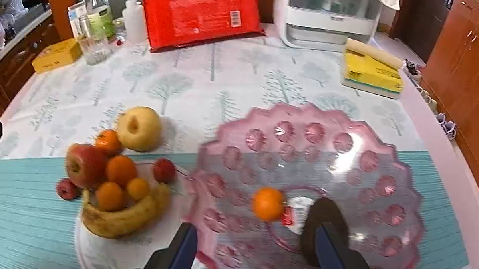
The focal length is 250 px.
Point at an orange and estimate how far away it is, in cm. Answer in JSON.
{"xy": [267, 204], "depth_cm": 27.4}
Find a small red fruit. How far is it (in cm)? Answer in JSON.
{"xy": [163, 168], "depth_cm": 30.8}
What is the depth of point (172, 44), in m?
0.520
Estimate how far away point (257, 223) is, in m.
0.293
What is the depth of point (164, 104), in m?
0.422
